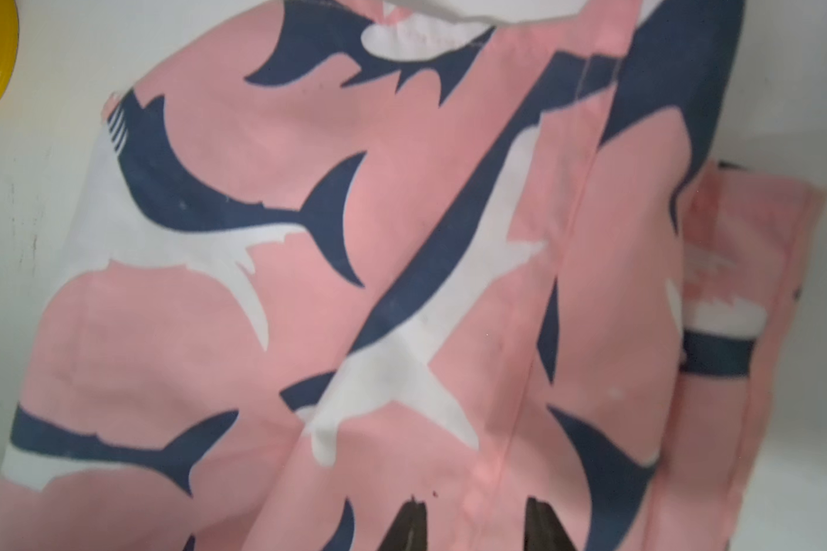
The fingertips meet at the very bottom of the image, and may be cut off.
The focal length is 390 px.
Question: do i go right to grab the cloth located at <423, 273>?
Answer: No

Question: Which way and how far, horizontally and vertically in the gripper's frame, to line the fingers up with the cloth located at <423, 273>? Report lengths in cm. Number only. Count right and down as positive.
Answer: -1.5, -3.4

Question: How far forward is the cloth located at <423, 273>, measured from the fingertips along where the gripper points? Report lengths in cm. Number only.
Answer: 6.4

